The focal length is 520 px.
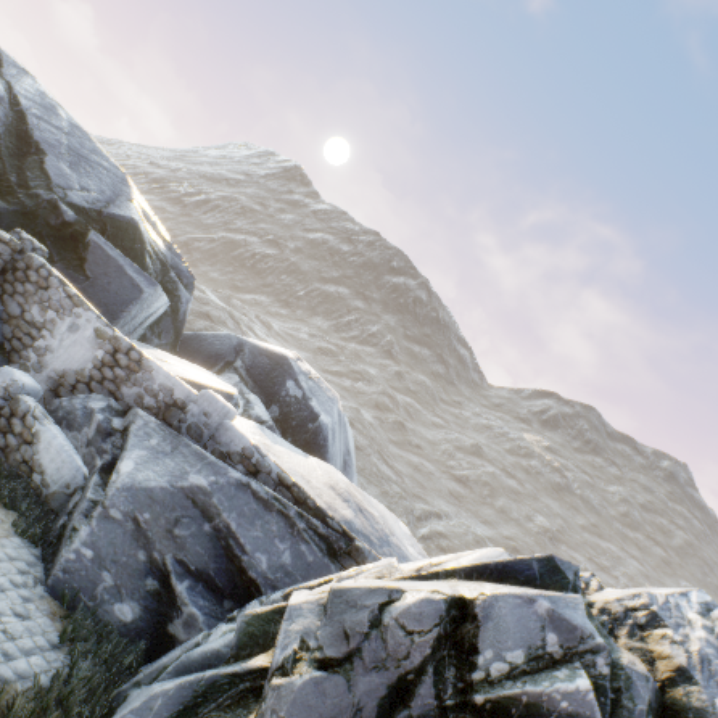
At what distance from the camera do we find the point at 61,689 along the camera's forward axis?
5.78 meters

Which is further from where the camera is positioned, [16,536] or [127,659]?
[16,536]

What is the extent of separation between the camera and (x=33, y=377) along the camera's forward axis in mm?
10489

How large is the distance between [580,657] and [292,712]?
2.58 m

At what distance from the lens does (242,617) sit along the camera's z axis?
644cm

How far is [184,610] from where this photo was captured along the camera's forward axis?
745 cm

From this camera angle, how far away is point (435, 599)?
5198mm

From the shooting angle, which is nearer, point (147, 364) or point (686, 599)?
point (686, 599)

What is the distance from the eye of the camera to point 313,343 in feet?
225

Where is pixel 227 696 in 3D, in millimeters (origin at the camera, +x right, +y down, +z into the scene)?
(-1347, 3390, 5479)

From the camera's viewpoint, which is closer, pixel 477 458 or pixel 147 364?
pixel 147 364

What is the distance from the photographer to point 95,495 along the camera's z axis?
820 centimetres

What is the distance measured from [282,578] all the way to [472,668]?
13.2 feet

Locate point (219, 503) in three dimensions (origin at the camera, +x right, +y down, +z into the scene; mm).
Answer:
(-2207, 2232, 8219)

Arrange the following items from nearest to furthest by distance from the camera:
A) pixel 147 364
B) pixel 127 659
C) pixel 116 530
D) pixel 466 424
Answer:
pixel 127 659 → pixel 116 530 → pixel 147 364 → pixel 466 424

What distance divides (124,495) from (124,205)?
465 inches

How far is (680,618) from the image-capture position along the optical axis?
575cm

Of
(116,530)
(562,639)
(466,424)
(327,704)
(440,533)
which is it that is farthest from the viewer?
(466,424)

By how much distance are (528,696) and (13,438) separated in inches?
359

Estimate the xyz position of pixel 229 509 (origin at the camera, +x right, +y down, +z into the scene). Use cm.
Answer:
(-206, 234, 825)

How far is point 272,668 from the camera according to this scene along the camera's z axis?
16.7 ft

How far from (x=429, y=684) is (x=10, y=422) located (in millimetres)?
8596

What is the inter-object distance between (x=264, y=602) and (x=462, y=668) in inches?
119
